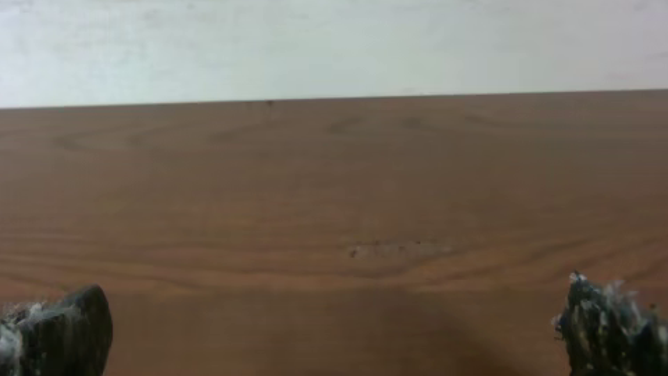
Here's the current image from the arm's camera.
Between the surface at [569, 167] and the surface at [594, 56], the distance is 22.1 cm.
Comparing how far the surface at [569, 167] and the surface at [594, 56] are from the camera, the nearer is the surface at [569, 167].
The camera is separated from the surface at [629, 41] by 57.2 cm.
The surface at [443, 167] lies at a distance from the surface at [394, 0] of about 22.8 cm.
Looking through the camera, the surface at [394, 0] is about 54.7 cm away.
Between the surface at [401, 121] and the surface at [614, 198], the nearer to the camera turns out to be the surface at [614, 198].
